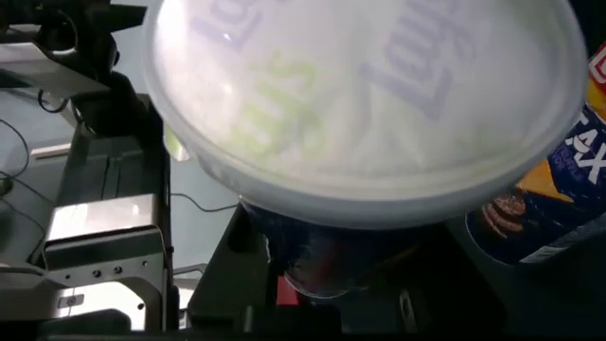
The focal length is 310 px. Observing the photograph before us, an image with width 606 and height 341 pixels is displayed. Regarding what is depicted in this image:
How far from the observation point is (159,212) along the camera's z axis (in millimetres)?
435

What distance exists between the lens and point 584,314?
0.226 meters

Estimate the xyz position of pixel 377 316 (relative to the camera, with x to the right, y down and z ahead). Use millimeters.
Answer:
(57, 111, 233)

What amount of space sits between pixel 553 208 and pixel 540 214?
1.1 cm

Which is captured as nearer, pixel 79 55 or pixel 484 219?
pixel 484 219

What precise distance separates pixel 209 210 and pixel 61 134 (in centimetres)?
92.6

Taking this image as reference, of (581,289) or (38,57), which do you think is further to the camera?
(38,57)

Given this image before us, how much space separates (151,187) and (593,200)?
1.550 ft

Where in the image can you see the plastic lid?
(360, 104)

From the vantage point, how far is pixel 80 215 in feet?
1.373

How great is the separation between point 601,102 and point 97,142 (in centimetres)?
57.4

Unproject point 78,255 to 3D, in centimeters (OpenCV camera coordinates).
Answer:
(-29.5, 11.3, 40.5)

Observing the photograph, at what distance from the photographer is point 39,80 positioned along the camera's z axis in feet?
1.305

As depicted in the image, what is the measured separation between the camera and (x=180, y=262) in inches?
46.12

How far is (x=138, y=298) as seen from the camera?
14.85 inches

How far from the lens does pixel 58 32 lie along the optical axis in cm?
37.1

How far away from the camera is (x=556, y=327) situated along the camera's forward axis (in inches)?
8.75

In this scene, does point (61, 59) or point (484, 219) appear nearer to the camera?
point (484, 219)
